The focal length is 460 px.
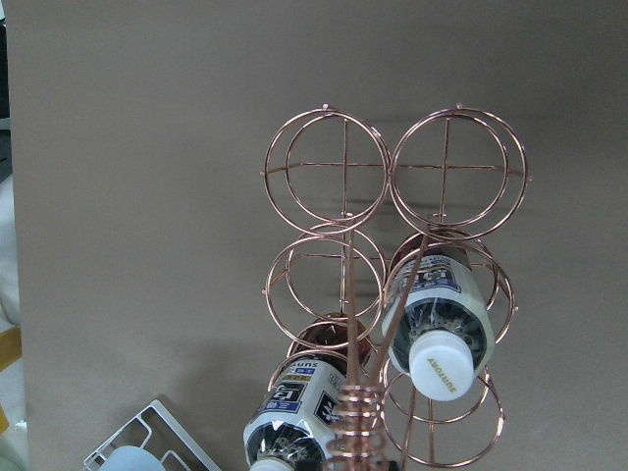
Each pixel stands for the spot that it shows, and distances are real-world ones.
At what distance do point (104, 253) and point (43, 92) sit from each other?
0.629ft

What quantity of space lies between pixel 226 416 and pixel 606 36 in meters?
0.56

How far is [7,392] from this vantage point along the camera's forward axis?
2.017 ft

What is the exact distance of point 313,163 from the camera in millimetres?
480

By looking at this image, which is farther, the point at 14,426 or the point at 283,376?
the point at 14,426

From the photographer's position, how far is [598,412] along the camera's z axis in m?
0.48

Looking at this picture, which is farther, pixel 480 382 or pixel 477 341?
pixel 480 382

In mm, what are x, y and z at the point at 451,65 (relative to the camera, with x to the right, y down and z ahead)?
(134, -169, 445)

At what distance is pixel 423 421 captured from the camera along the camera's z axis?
19.77 inches

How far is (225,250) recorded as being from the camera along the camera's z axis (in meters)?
0.51

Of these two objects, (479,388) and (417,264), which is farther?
(479,388)

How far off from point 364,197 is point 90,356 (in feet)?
1.26

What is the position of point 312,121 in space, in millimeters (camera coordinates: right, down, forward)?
(-2, -120, 467)

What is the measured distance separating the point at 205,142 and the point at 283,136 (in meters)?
0.09

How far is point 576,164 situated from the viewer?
443 millimetres

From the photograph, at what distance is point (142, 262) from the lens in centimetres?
52.7

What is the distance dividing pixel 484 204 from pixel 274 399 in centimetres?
28.7

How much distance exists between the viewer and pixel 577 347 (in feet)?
1.55

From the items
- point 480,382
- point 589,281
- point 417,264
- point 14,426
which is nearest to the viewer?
point 417,264

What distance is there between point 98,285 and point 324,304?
0.27 metres

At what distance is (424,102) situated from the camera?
1.492ft

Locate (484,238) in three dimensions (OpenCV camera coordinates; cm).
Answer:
(17.4, 0.1, 46.7)

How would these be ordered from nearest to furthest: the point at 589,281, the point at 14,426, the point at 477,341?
1. the point at 477,341
2. the point at 589,281
3. the point at 14,426
